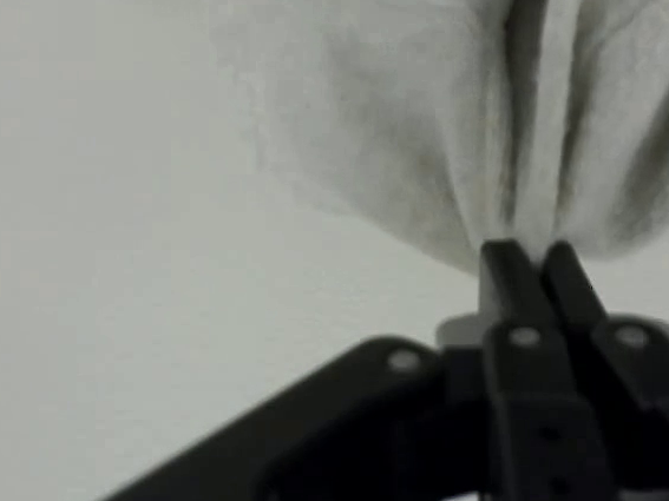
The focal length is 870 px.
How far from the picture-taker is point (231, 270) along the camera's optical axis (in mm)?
855

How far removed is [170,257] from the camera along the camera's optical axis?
0.86 m

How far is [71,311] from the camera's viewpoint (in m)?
0.84

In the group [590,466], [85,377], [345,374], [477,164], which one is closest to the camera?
[590,466]

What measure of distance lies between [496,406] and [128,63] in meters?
0.91

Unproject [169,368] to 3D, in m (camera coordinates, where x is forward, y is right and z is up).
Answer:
(0.817, -0.153, -0.109)

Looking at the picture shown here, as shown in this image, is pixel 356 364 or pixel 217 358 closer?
pixel 356 364

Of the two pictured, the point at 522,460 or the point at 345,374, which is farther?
the point at 345,374

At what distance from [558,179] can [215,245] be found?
723mm

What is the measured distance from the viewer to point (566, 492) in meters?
0.09

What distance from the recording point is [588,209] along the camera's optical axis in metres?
0.17

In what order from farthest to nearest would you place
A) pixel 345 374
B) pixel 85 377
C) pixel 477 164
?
1. pixel 85 377
2. pixel 477 164
3. pixel 345 374

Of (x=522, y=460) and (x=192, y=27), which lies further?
(x=192, y=27)

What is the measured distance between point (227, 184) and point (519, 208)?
0.74m

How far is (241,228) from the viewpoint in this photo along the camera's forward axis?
873 mm

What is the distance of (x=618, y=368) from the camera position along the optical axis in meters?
0.12

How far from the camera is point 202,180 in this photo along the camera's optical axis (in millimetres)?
895

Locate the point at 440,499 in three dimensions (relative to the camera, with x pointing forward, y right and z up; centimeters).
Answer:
(12.6, 1.5, -3.6)

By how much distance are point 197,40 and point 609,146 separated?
2.824 feet

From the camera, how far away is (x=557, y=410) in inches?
4.02

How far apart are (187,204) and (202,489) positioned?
2.633ft

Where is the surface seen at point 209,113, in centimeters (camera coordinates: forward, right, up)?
(92.8, -13.4, 14.8)

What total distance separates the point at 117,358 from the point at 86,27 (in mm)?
392
